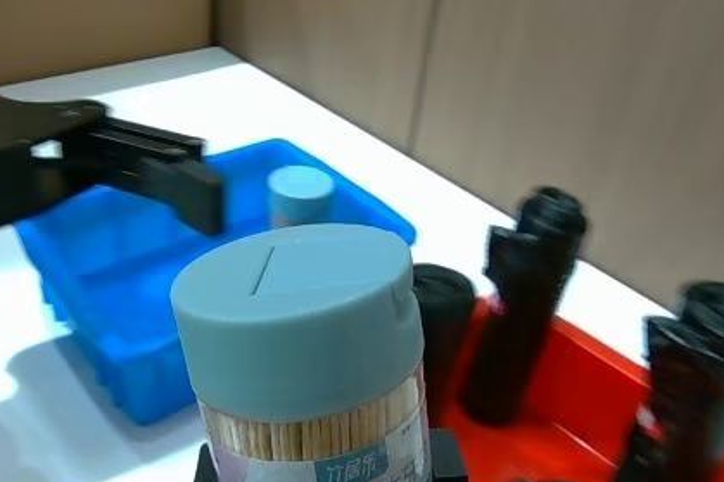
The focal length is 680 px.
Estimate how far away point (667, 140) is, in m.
0.52
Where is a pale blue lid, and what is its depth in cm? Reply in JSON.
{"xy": [299, 317], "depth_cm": 10.7}
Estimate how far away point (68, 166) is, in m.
0.23
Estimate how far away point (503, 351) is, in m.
0.41
